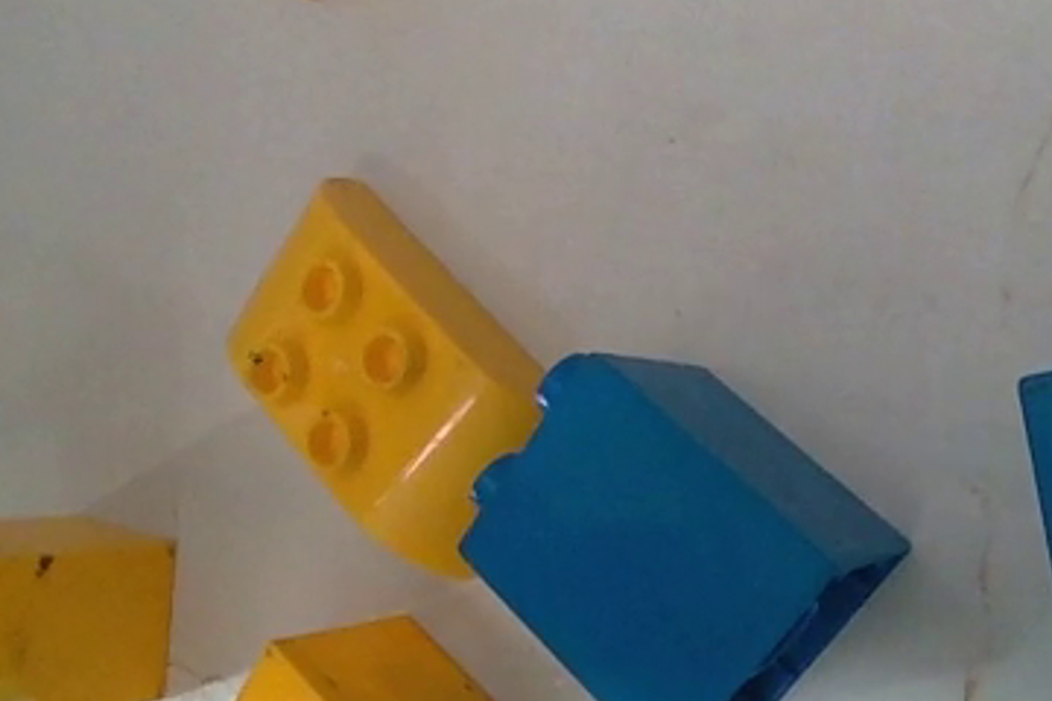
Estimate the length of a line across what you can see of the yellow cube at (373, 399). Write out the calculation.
True size ≈ 3.4 cm
Opposite edges: (311, 460), (475, 302)
Size in the image = √((475 - 311)² + (460 - 302)²) = 228 px
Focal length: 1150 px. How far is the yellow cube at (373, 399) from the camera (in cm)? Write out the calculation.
Depth = focal length · true size / size in the image = 1150 · 3.4 / 228 = 17.1 cm
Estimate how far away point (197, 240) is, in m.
0.214
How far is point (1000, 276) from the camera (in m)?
0.139
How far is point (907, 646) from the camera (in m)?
0.146
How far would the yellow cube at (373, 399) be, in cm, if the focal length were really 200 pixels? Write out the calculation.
Depth = focal length · true size / size in the image = 200 · 3.4 / 228 = 3.0 cm
